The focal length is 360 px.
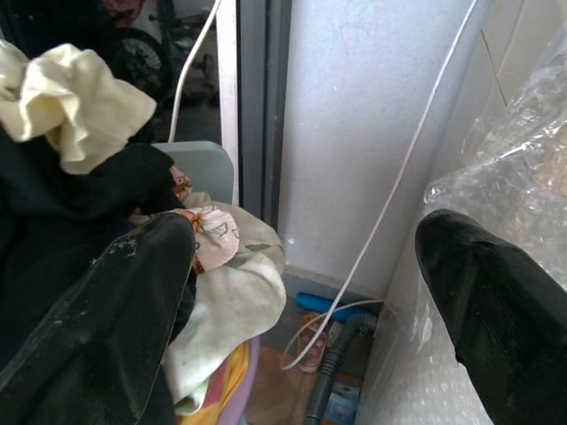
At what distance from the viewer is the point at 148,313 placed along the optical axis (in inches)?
2.81

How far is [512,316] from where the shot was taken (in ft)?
0.207

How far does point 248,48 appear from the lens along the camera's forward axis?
0.686 metres

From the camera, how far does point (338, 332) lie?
3.182ft

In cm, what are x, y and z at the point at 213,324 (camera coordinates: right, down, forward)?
(-5.3, 8.2, 26.3)

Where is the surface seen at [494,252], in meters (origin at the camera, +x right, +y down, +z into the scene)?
(0.041, 0.008, 0.072)

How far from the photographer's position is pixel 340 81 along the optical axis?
72.6cm

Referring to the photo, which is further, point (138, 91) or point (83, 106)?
point (138, 91)

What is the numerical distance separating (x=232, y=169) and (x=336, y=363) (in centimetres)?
62.1

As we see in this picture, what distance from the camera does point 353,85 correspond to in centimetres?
72.2

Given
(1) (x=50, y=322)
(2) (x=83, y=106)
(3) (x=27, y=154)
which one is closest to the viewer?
(1) (x=50, y=322)

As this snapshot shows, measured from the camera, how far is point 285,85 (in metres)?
0.761

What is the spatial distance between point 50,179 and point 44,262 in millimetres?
43

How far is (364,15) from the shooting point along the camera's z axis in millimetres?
645

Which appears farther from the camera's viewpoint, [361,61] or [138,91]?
[361,61]

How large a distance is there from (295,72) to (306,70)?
0.023m

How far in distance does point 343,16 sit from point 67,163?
0.604 metres

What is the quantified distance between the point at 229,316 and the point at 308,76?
589 millimetres

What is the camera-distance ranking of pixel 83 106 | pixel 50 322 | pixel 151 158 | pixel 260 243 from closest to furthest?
pixel 50 322 < pixel 83 106 < pixel 151 158 < pixel 260 243

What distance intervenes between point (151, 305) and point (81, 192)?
0.536 ft

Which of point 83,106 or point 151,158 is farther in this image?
point 151,158

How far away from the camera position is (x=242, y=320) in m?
0.278

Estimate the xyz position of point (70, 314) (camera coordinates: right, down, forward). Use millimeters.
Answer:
(-35, 17, 59)
